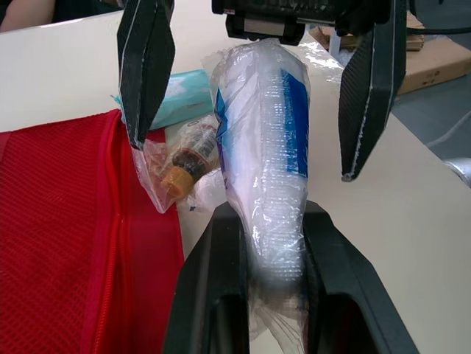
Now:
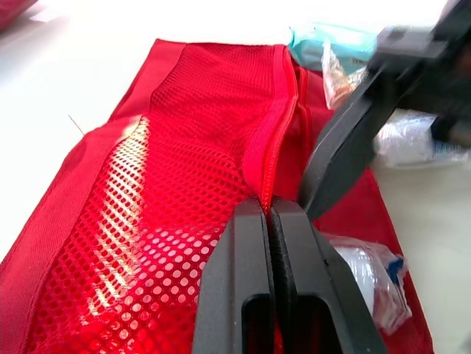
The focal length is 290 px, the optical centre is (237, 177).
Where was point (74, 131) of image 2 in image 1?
out of view
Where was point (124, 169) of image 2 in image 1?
out of view
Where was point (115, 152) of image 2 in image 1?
out of view
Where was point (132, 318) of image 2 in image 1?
out of view
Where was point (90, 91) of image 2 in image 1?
out of view
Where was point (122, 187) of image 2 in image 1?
out of view
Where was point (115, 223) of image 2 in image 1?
out of view
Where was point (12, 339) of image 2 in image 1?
out of view
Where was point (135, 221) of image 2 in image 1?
out of view
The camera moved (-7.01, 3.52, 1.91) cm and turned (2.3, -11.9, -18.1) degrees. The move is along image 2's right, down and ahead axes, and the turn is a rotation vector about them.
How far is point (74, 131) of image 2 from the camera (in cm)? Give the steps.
In image 1: out of view, so can't triangulate
Estimated depth ≈ 20.5 cm
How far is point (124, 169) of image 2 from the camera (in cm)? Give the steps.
In image 1: out of view, so can't triangulate
Estimated depth ≈ 14.9 cm
